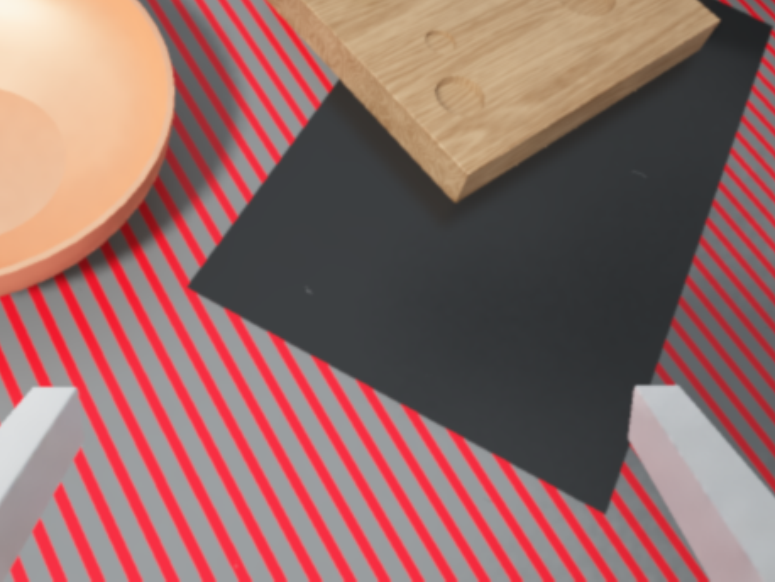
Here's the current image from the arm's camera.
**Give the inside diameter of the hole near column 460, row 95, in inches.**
1 inch.

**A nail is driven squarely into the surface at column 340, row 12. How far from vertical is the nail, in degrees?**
0 degrees.

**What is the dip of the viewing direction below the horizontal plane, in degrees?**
60 degrees.

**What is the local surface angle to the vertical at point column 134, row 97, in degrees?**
49 degrees.

